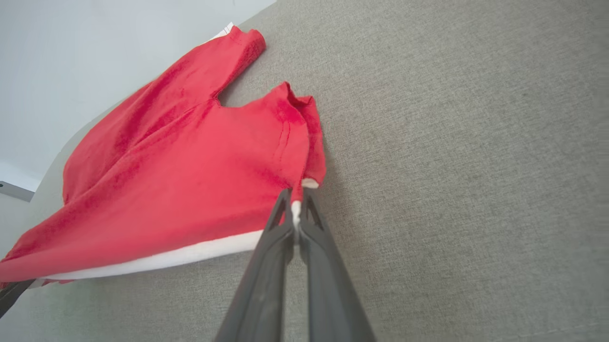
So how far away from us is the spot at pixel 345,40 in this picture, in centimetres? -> 22.3
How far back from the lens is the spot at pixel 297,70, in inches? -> 9.1
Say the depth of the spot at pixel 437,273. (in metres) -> 0.126
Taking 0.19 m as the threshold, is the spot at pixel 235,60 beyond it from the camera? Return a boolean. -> True
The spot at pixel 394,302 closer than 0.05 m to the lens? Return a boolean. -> False
